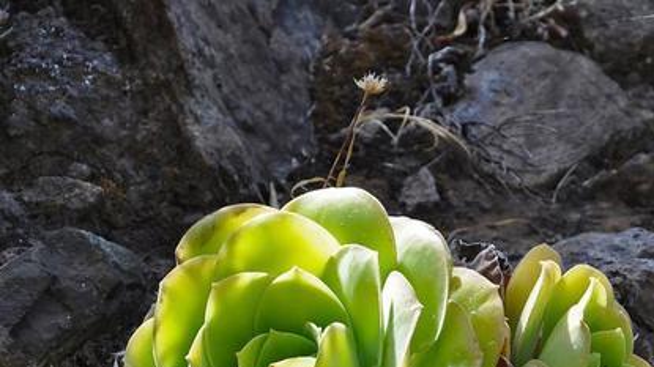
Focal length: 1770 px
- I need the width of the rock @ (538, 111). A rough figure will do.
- 10 cm
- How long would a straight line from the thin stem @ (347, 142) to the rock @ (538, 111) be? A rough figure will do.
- 14 cm
